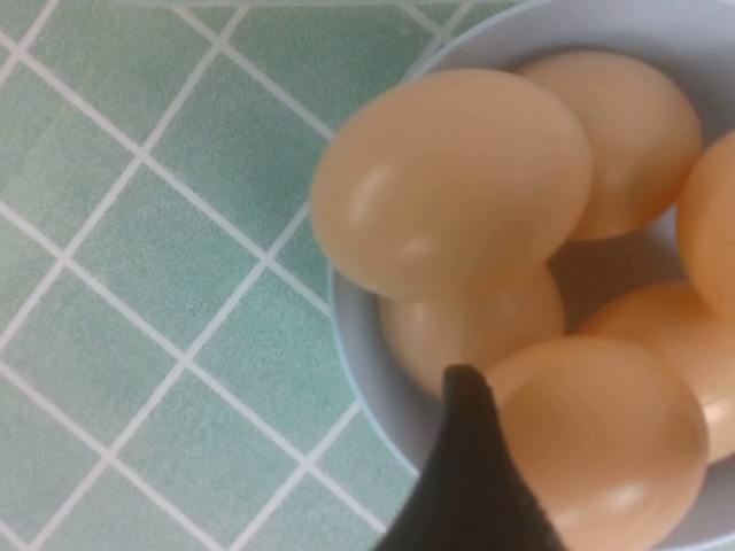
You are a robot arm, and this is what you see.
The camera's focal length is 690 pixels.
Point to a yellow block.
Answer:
Can't see any yellow block.
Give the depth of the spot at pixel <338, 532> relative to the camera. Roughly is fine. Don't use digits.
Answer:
Twenty-one centimetres.
